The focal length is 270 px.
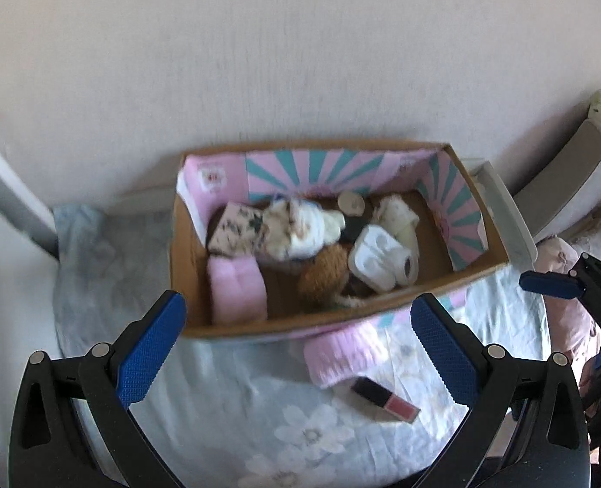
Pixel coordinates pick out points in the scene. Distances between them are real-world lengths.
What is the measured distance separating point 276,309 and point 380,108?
0.795 feet

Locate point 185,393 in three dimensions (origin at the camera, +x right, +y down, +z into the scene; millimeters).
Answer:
(-121, 162, 236)

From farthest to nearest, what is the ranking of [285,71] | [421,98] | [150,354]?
[421,98] > [285,71] > [150,354]

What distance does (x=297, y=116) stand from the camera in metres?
0.248

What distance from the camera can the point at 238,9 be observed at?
140 mm

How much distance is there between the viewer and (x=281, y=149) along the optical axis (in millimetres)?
261

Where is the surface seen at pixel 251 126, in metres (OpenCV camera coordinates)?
(-0.049, -0.118, 0.248)

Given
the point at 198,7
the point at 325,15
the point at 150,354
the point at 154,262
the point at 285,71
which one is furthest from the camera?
the point at 154,262

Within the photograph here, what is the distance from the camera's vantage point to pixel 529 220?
0.450m

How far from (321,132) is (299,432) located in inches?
12.82

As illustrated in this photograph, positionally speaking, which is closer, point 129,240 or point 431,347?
point 431,347

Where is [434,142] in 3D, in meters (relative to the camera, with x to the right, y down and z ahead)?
(0.179, -0.132, 0.306)

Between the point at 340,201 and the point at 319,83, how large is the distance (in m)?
0.148

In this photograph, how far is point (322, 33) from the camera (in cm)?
17.1

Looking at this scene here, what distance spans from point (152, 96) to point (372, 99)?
21.6 centimetres

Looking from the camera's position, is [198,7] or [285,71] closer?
[198,7]

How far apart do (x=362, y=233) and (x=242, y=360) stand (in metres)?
0.190

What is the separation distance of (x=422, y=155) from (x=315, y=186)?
0.458ft

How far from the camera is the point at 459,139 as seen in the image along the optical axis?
30.6 centimetres

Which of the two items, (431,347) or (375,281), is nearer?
(431,347)

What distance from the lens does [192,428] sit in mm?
219

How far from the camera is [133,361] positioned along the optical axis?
2.56 inches

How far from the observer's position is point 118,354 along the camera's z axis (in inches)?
2.51
